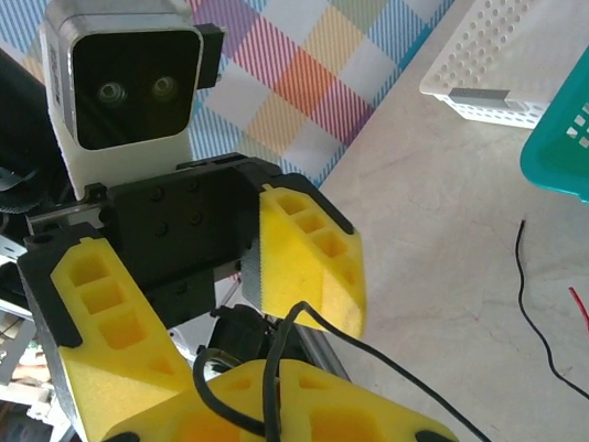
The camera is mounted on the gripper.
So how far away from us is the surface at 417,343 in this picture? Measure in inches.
Around 18.3 in.
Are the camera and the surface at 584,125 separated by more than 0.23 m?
Yes
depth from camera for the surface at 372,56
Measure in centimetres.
The depth is 79.8 cm.
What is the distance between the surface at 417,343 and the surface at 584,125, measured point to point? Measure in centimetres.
About 25.4 cm.
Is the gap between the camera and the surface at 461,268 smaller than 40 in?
Yes
